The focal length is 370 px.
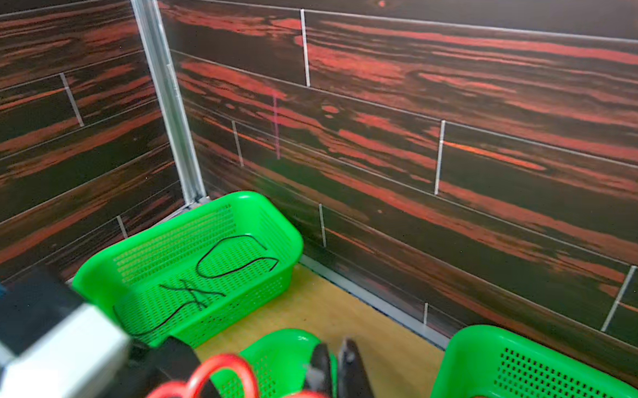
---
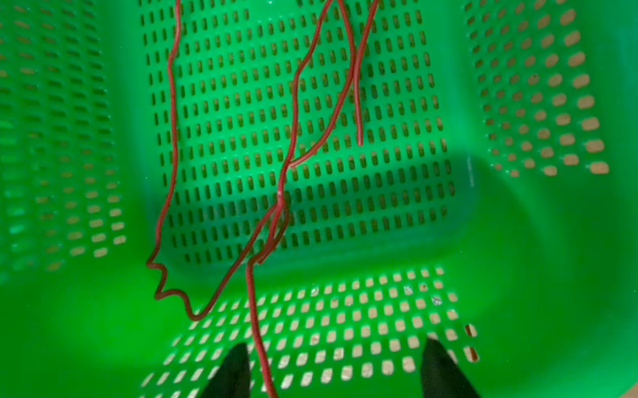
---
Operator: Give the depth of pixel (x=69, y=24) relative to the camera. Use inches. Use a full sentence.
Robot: The z-distance from the camera to pixel (x=69, y=24) is 7.6 inches.
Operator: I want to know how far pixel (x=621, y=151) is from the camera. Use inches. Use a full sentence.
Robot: Seen from the camera, pixel (x=621, y=151) lies at a depth of 4.3 inches.
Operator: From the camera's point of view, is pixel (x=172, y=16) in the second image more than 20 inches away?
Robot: No.
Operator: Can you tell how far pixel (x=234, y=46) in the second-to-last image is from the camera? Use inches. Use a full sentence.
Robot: Seen from the camera, pixel (x=234, y=46) in the second-to-last image lies at a depth of 25.6 inches.
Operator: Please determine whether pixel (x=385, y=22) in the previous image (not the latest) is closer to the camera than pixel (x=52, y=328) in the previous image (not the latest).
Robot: No.
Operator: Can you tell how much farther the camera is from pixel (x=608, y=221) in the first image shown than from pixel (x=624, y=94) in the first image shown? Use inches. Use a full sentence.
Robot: The depth of pixel (x=608, y=221) in the first image shown minus the depth of pixel (x=624, y=94) in the first image shown comes out to 2.6 inches.
